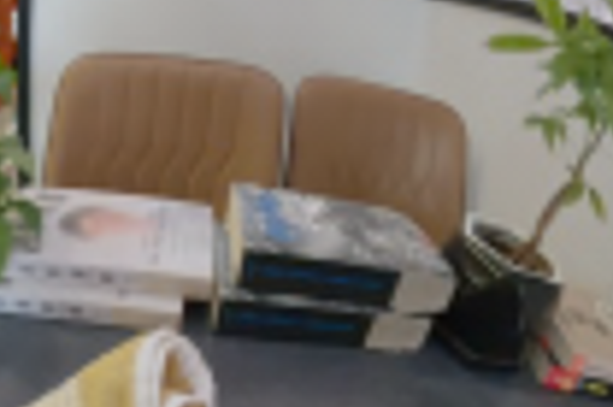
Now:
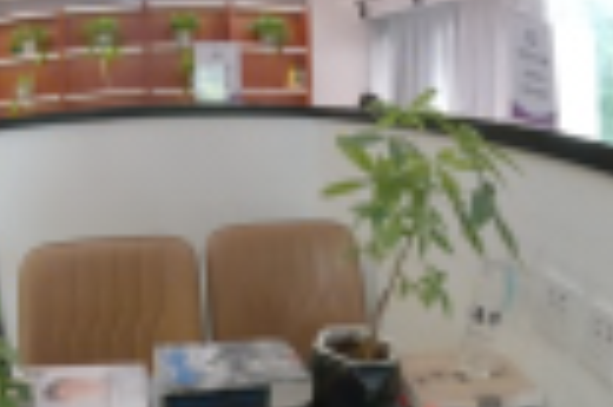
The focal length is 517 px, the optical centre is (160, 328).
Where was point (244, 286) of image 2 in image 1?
[333, 149]
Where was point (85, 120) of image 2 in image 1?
out of view
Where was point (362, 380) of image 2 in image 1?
[522, 295]
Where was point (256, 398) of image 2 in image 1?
[378, 285]
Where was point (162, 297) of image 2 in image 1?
[233, 139]
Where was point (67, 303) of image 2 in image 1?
[112, 126]
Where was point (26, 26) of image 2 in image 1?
out of view
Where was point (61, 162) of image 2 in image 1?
out of view
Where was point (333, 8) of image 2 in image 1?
out of view
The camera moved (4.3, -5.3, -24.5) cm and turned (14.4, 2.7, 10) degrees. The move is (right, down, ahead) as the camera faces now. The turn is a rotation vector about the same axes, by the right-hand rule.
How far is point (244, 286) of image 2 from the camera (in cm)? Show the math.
In image 1: (333, 149)
Lens distortion: too large to triangulate
Estimated depth ≈ 126.0 cm
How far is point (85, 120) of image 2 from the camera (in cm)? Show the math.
In image 1: out of view, so can't triangulate
Estimated depth ≈ 156.7 cm
